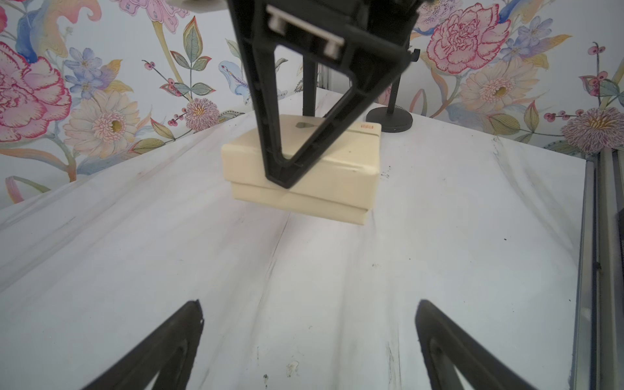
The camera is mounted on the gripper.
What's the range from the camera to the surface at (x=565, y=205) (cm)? ~32.7 centimeters.
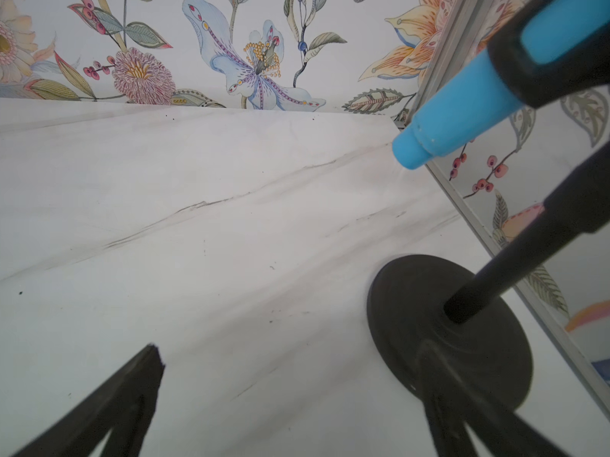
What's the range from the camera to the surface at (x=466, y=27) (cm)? ~37.3 centimeters.
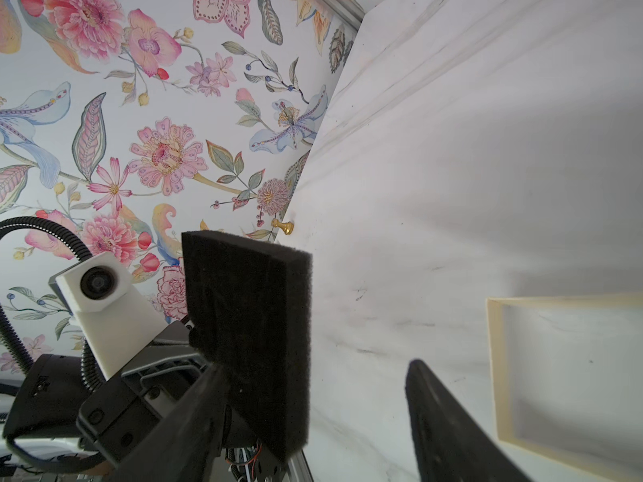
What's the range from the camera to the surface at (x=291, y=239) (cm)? ~58.5 centimeters.
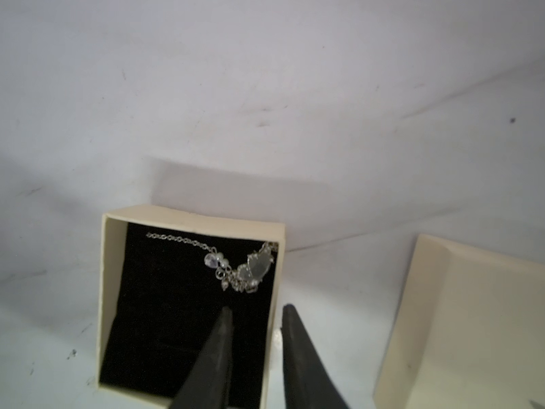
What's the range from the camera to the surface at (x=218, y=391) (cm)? ~6.3 centimeters.
